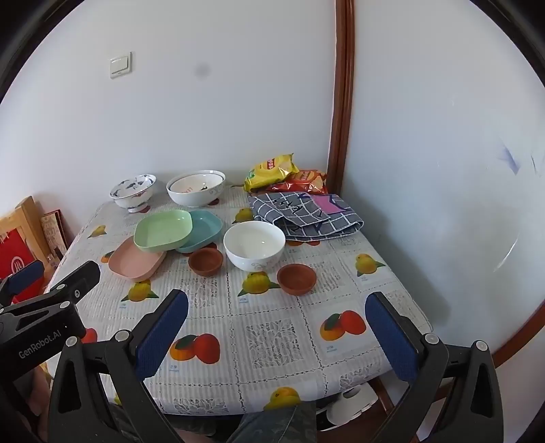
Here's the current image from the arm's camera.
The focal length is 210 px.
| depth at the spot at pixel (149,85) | 487 mm. |
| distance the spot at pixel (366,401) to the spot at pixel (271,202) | 748 mm. |
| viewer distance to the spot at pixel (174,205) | 628 mm. |
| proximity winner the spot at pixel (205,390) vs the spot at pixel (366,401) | The spot at pixel (205,390). |
